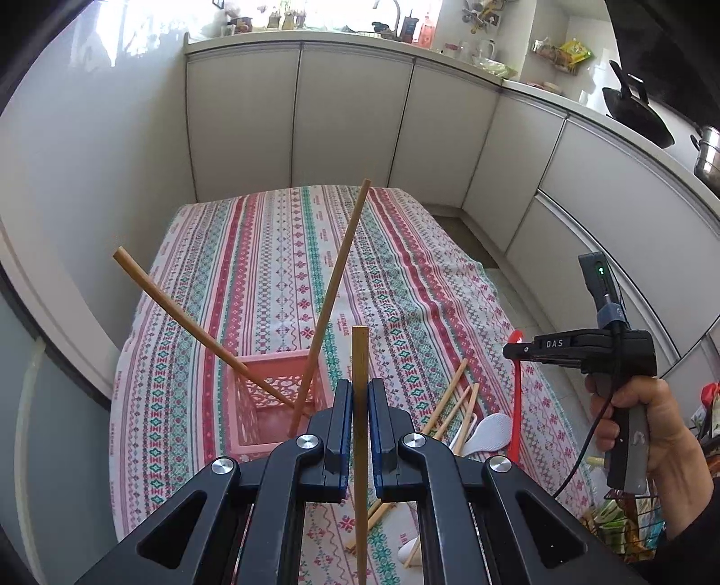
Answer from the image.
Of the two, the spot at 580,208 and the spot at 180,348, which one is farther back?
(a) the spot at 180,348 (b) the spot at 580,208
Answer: b
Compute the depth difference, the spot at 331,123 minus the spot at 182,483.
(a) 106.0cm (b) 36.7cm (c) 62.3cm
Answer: c
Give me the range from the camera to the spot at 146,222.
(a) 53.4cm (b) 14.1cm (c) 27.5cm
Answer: a
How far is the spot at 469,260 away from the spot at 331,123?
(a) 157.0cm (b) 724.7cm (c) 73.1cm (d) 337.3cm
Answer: c
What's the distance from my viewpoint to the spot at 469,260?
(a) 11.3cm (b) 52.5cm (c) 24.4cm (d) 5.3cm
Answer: b
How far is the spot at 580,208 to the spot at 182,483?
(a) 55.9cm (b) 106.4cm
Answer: b
